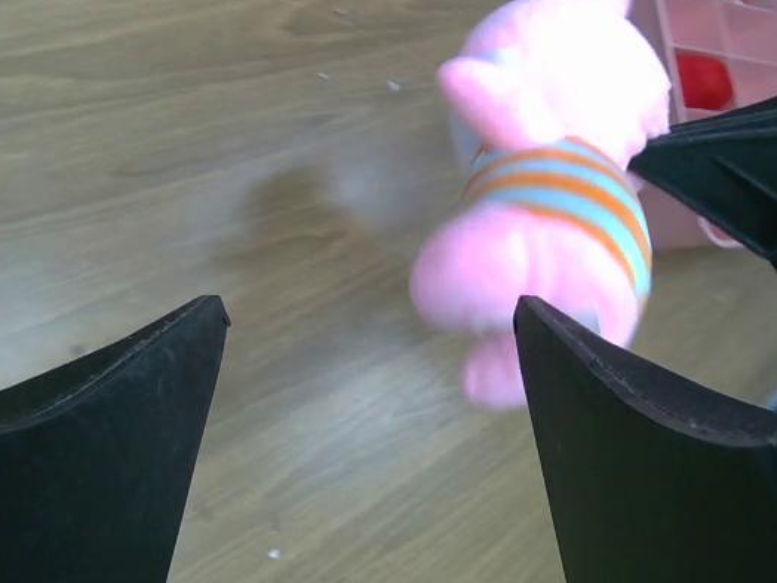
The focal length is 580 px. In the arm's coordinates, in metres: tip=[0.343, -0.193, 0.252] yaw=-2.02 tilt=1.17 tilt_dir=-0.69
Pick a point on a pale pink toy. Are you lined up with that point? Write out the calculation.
Pale pink toy: pixel (553, 77)
Where the gripper would land if lowered straight down: (193, 345)
Offset right in the picture ≈ 0.088 m
Offset up in the picture ≈ 0.094 m
Picture right, in the arm's axes = (cos(yaw), sin(yaw)) = (cos(-2.02), sin(-2.02)) = (-0.434, -0.901)
Picture up, in the arm's axes = (-sin(yaw), cos(yaw)) = (0.901, -0.434)
Move = offset right × picture right + offset up × picture up = 0.088 × (-0.434, -0.901) + 0.094 × (0.901, -0.434) = (0.047, -0.120) m
Goal = tip + move = (0.343, -0.193) + (0.047, -0.120) = (0.390, -0.313) m
Length of the move = √(0.047² + (-0.120)²) = 0.129 m
Lined up (within 0.02 m)? 0.129 ≥ 0.02, so no
